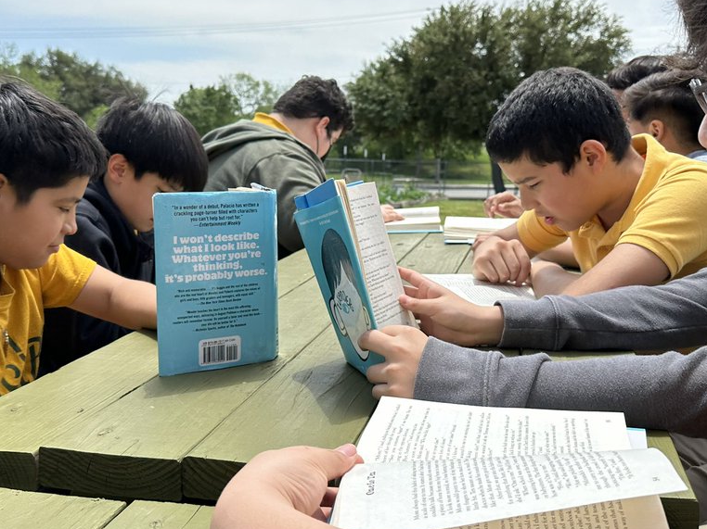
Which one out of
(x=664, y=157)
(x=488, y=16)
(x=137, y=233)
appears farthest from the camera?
(x=488, y=16)

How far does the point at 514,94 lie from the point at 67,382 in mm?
1603

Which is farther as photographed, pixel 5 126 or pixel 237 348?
pixel 5 126

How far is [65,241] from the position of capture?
2.59 meters

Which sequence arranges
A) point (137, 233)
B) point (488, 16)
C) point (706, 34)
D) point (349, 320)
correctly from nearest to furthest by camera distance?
point (706, 34)
point (349, 320)
point (137, 233)
point (488, 16)

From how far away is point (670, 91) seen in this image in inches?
149

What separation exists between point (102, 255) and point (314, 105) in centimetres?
299

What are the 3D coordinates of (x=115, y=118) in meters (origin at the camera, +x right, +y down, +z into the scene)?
(-0.86, -0.53, 2.89)

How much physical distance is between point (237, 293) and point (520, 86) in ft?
4.49

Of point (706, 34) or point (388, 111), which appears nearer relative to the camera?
point (706, 34)

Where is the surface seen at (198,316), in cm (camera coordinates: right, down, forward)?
(-30, 10, 153)

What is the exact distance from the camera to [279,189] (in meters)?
3.75

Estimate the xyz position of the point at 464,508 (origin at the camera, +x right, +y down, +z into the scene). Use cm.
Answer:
(11, 24, 81)

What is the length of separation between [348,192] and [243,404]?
414 mm

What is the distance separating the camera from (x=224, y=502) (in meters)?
0.81

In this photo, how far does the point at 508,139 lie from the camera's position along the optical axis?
240cm

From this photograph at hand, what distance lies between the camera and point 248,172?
3.90m

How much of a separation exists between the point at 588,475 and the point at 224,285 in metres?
0.89

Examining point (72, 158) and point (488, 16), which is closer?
point (72, 158)

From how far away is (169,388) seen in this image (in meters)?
1.45

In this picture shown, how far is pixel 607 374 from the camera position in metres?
1.26

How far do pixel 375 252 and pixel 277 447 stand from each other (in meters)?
0.45

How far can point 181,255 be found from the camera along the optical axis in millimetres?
1499
